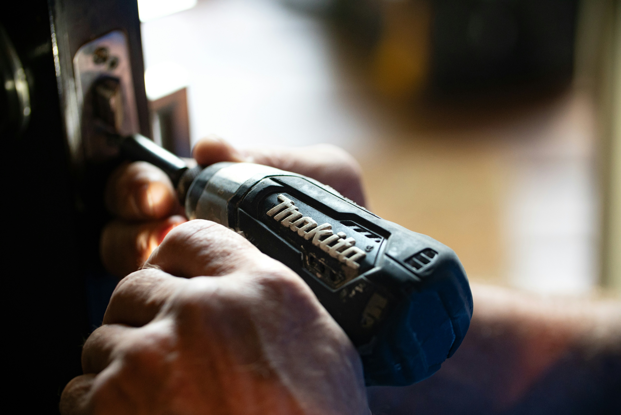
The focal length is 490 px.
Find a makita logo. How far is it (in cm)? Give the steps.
Location: (318, 233)
Edge pixels: (276, 206), (359, 259)
Span in the image = sqrt((359 - 276)^2 + (259 - 206)^2) = 98 px
True span: about 4.2 cm
Depth = focal length * true span / span in the image = 490 * 4.2 / 98 = 21.0 cm
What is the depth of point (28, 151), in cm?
28.5
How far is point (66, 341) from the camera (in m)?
0.299
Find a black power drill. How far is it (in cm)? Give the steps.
Location: (336, 259)
Edge pixels: (135, 135), (461, 341)
Span in the image = sqrt((461 - 135)^2 + (341 - 135)^2) = 386 px
True span: about 15.3 cm
Depth = focal length * true span / span in the image = 490 * 15.3 / 386 = 19.4 cm
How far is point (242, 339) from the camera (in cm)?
16.8
